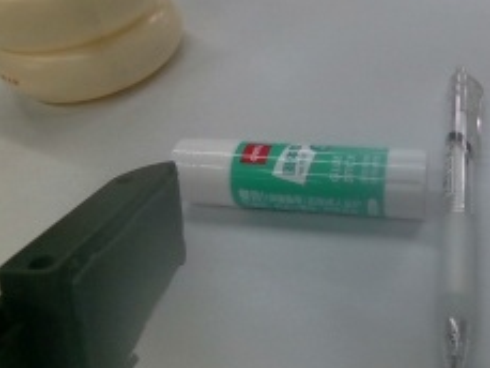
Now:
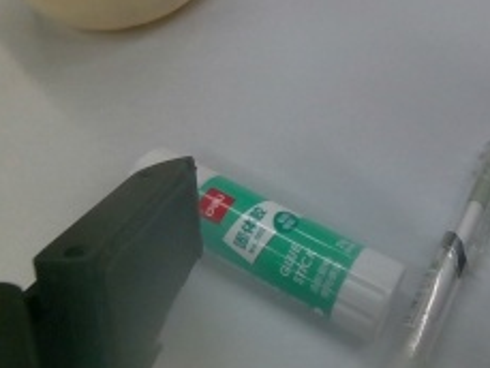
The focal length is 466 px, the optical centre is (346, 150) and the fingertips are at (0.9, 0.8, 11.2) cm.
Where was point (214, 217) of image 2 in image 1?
[259, 160]
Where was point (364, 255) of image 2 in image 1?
[392, 152]
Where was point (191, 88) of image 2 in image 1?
[189, 117]
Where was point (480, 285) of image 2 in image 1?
[488, 168]
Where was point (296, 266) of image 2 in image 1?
[342, 169]
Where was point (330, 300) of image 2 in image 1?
[380, 185]
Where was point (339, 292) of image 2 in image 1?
[385, 176]
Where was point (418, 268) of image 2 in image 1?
[436, 151]
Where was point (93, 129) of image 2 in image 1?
[107, 166]
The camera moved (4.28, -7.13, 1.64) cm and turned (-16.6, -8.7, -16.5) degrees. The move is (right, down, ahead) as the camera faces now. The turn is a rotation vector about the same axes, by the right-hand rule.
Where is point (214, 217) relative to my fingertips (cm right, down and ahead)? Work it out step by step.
Match in image 1: (259, 160)
Lens distortion: small
Corrected for the turn = (259, 160) rotated by (16.6, 8.7, 16.5) degrees = (349, 9)
Disparity in y = 9 − 217 = -208 px
Pixels from centre = 9 − 150 = -141 px
Depth = (focal length × move down − pixels from centre × move ahead) ÷ disparity = (466 × (-7.13) − (-141) × 1.64) ÷ (-208) = (-3322.58 − (-231.24)) ÷ (-208) = -3091.34 ÷ (-208) = 14.9 cm
Right of the camera = (x − centre x) × depth ÷ focal length = (214 − 346) × 14.9 ÷ 466 = -4.2 cm
Down from the camera = (y − centre y) × depth ÷ focal length = (217 − 150) × 14.9 ÷ 466 = 2.1 cm
Offset = (right, down, depth) − fingertips = (-4.2, 2.1, 14.9) − (0.9, 0.8, 11.2) = (-5.1, 1.3, 3.7) cm
Between the fingers? no
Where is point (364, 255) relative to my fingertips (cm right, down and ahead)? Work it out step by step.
Match in image 1: (392, 152)
Lens distortion: small
Corrected for the turn = (392, 152) rotated by (16.6, 8.7, 16.5) degrees = (485, 38)
Disparity in y = 38 − 255 = -217 px
Pixels from centre = 38 − 150 = -112 px
Depth = (focal length × move down − pixels from centre × move ahead) ÷ disparity = (466 × (-7.13) − (-112) × 1.64) ÷ (-217) = (-3322.58 − (-183.68)) ÷ (-217) = -3138.9 ÷ (-217) = 14.5 cm
Right of the camera = (x − centre x) × depth ÷ focal length = (364 − 346) × 14.5 ÷ 466 = 0.6 cm
Down from the camera = (y − centre y) × depth ÷ focal length = (255 − 150) × 14.5 ÷ 466 = 3.3 cm
Offset = (right, down, depth) − fingertips = (0.6, 3.3, 14.5) − (0.9, 0.8, 11.2) = (-0.3, 2.5, 3.3) cm
Between the fingers? no
